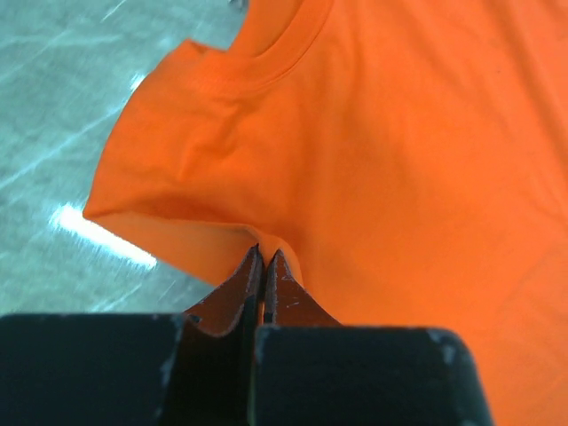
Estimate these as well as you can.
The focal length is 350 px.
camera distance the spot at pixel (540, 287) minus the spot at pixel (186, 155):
3.9 inches
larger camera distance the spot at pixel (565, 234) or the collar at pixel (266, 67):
The spot at pixel (565, 234)
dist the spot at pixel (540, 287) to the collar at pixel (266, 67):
13.1 inches
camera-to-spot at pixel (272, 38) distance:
9.6 inches
